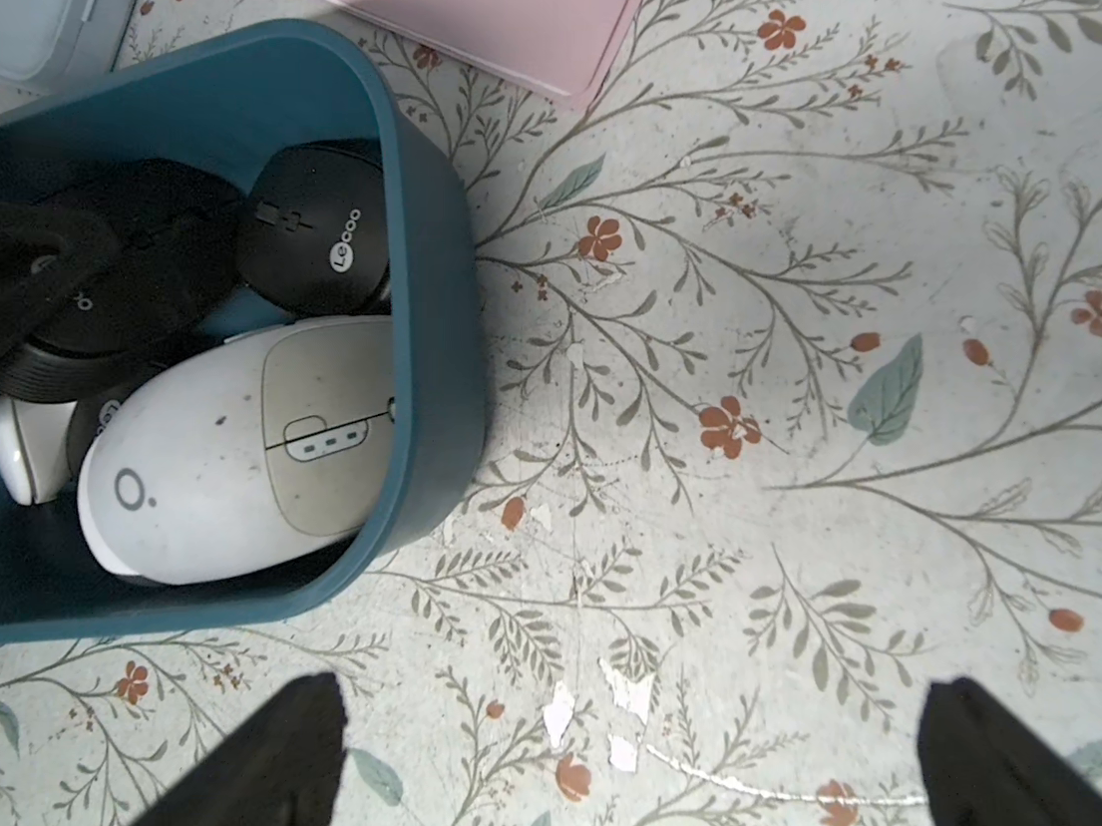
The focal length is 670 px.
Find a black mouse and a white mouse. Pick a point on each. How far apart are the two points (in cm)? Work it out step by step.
Black mouse: pixel (316, 230), depth: about 23.1 cm
White mouse: pixel (229, 458), depth: about 18.6 cm
Gap in the image plane: about 6.5 cm
Depth gap = 23.1 - 18.6 = 4.5 cm
Straight-line distance = sqrt(gap in the image plane^2 + depth gap^2) = sqrt(6.5^2 + 4.5^2) = 7.9 cm
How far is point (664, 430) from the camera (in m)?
0.22
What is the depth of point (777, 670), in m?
0.20
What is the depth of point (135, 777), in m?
0.26
